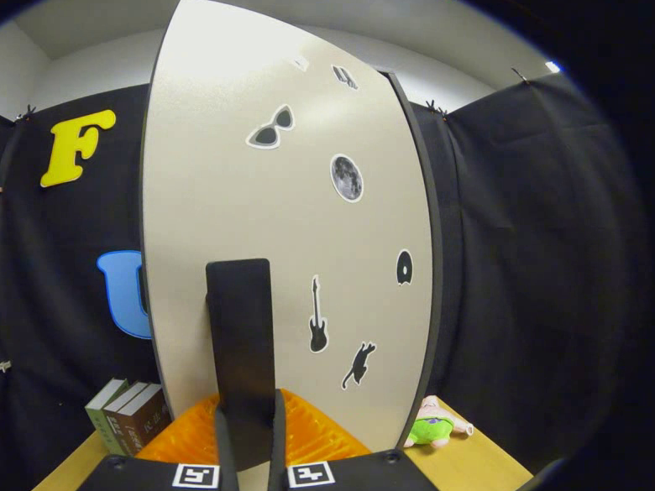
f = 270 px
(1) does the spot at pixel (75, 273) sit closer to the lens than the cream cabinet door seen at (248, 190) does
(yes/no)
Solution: No
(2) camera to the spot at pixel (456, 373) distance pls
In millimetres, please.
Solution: 836mm
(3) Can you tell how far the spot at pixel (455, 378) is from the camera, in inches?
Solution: 32.8in
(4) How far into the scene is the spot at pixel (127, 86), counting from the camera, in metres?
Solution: 0.512m
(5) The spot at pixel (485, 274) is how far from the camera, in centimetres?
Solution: 86.2cm
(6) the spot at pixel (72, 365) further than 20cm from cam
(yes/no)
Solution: Yes
